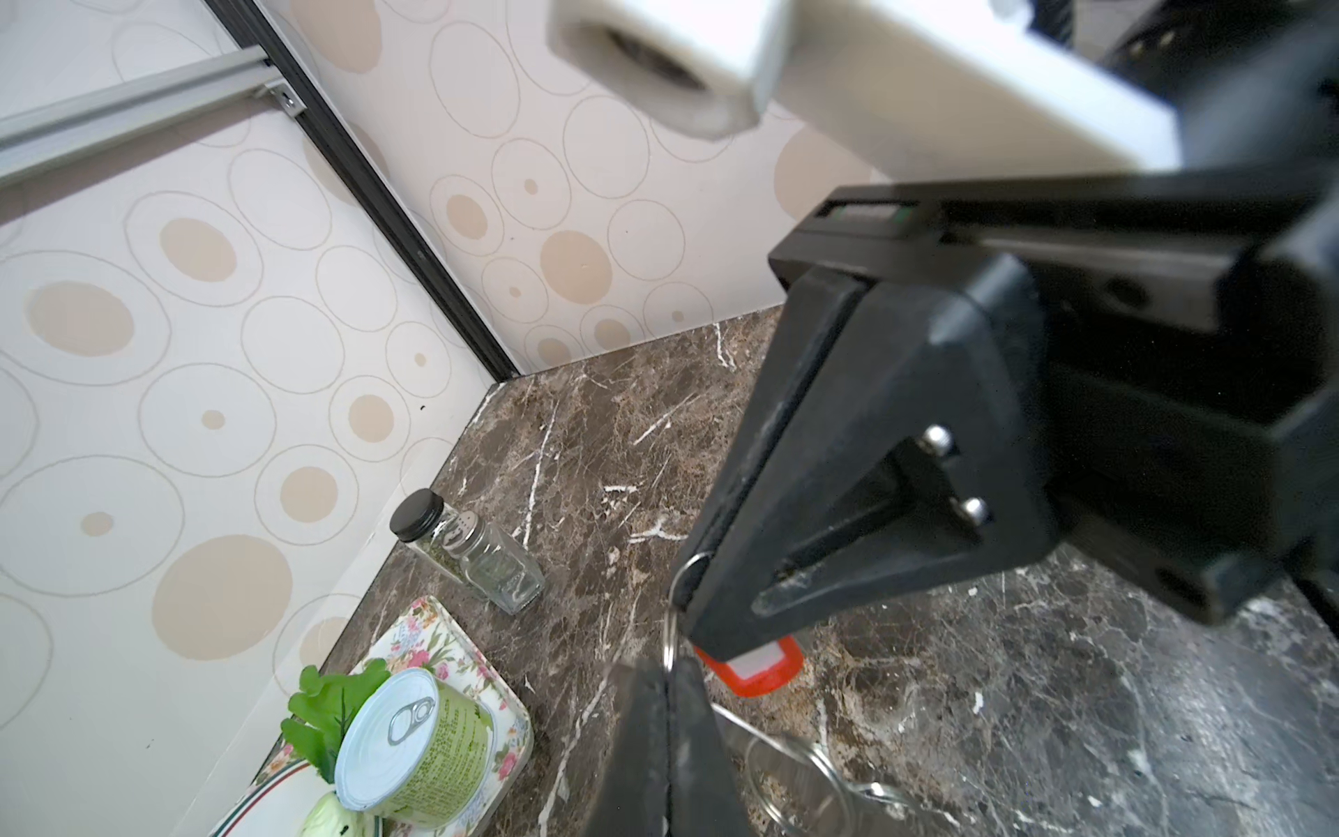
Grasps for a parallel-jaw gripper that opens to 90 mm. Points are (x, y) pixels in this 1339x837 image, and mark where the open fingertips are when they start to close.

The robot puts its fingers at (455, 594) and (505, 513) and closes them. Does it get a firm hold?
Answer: Yes

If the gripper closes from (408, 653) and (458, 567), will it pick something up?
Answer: No

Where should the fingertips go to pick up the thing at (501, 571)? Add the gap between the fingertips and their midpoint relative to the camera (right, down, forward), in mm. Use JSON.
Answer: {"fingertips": [[437, 575], [468, 497]], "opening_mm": 72, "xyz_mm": [-175, 89, 390]}

